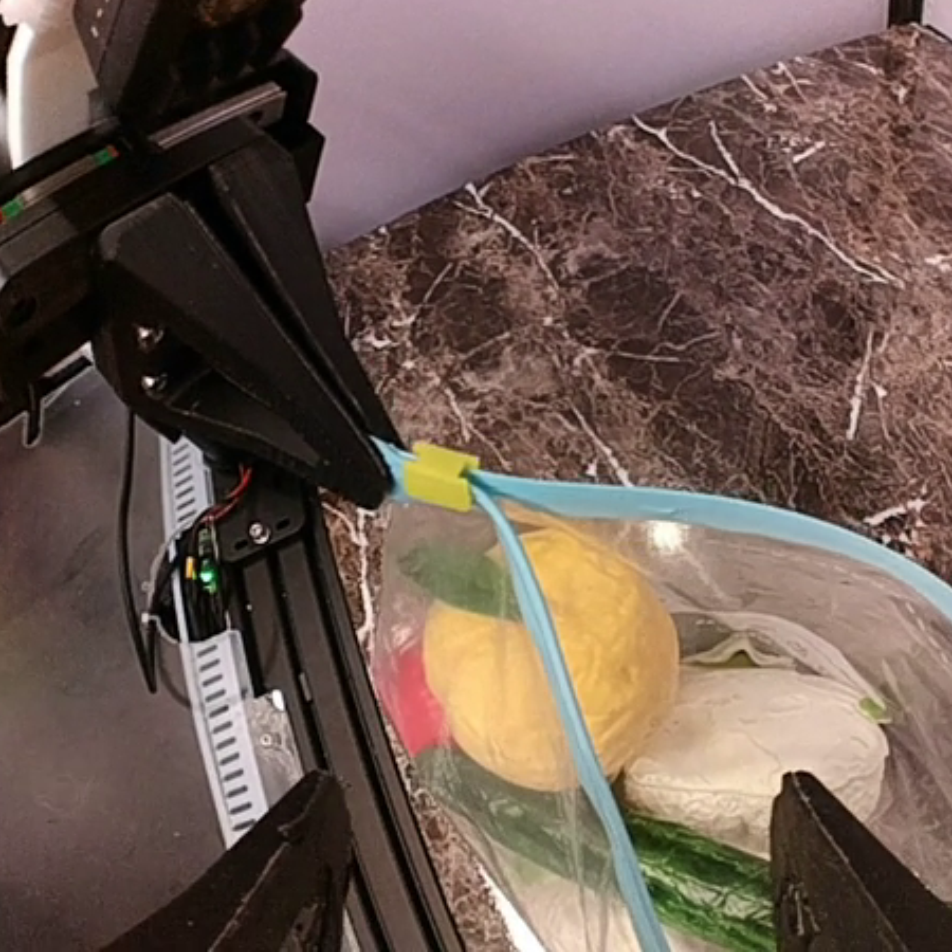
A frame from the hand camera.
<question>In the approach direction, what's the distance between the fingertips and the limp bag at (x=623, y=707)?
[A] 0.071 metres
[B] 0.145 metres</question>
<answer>A</answer>
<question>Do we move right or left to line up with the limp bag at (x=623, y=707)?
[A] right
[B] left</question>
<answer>A</answer>
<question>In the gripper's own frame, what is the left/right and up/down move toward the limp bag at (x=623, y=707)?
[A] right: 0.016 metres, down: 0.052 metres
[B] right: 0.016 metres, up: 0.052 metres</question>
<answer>A</answer>
